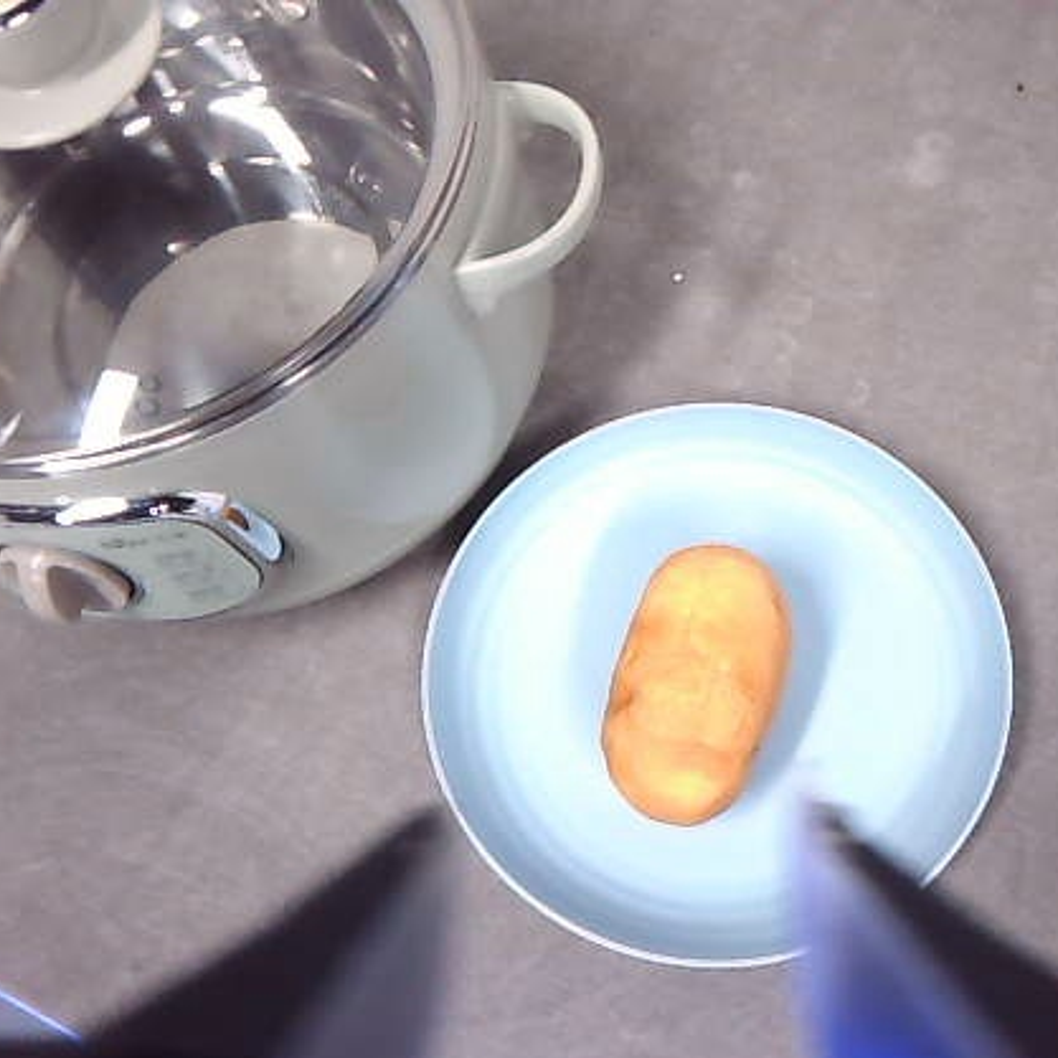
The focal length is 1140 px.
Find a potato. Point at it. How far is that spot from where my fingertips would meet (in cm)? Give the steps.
Where the fingertips would meet: at (628, 825), depth ≈ 13.4 cm
Potato: at (701, 666), depth ≈ 35.7 cm
Ahead = object depth - fingertip depth = 35.7 - 13.4 = 22.3 cm
Right of the fingertips ≈ 2.3 cm
Down from the fingertips ≈ -0.7 cm
Distance = √(ahead² + right² + down²) = √(22.3² + 2.3² + (-0.7)²) = 22.4 cm
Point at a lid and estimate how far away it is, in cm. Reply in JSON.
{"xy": [97, 216], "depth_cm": 45.2}
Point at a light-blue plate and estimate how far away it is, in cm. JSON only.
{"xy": [894, 711], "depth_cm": 40.1}
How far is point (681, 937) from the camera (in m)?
0.372
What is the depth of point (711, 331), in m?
0.466
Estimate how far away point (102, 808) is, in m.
0.422
